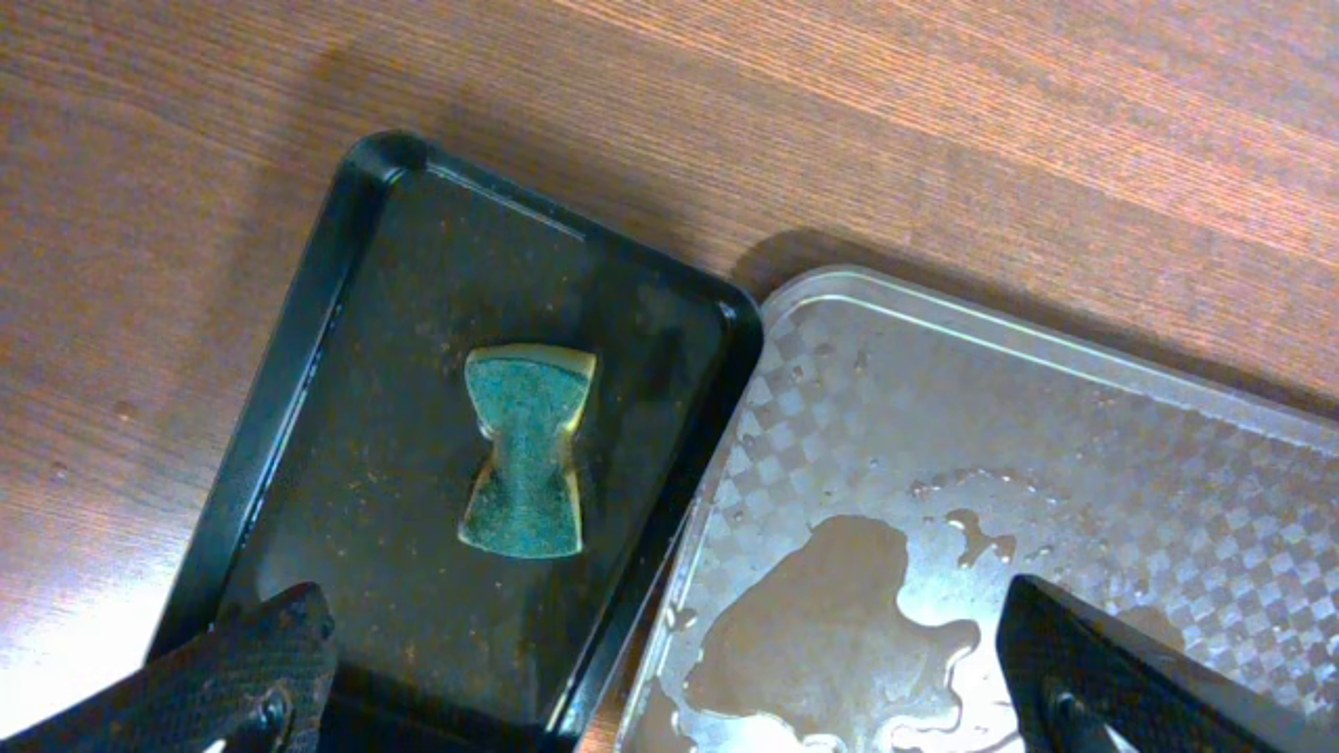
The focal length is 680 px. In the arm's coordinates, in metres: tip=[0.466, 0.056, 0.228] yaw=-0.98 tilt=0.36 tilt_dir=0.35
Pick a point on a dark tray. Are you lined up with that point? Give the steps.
Dark tray: at (452, 268)
Going straight down, the gripper lands at: (627, 397)
Offset right in the picture ≈ -0.081 m
Offset up in the picture ≈ 0.060 m
Picture right, in the arm's axes = (cos(yaw), sin(yaw)) = (cos(-0.98), sin(-0.98)) = (0.557, -0.830)
Picture up, in the arm's axes = (-sin(yaw), cos(yaw)) = (0.830, 0.557)
Move = offset right * picture right + offset up * picture up = -0.081 * (0.557, -0.830) + 0.060 * (0.830, 0.557) = (0.005, 0.101) m
Target = tip + move = (0.466, 0.056) + (0.005, 0.101) = (0.471, 0.157) m
Distance to move = sqrt(0.005^2 + 0.101^2) = 0.101 m
Lined up (within 0.02 m)? 0.101 >= 0.02, so no
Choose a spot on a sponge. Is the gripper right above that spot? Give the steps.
Sponge: at (528, 379)
Going straight down, the gripper lands at: (627, 397)
Offset right in the picture ≈ -0.044 m
Offset up in the picture ≈ 0.012 m
Picture right, in the arm's axes = (cos(yaw), sin(yaw)) = (cos(-0.98), sin(-0.98)) = (0.557, -0.830)
Picture up, in the arm's axes = (-sin(yaw), cos(yaw)) = (0.830, 0.557)
Move = offset right * picture right + offset up * picture up = -0.044 * (0.557, -0.830) + 0.012 * (0.830, 0.557) = (-0.015, 0.043) m
Target = tip + move = (0.466, 0.056) + (-0.015, 0.043) = (0.451, 0.099) m
Distance to move = sqrt((-0.015)^2 + 0.043^2) = 0.046 m
Lined up (within 0.02 m)? 0.046 >= 0.02, so no
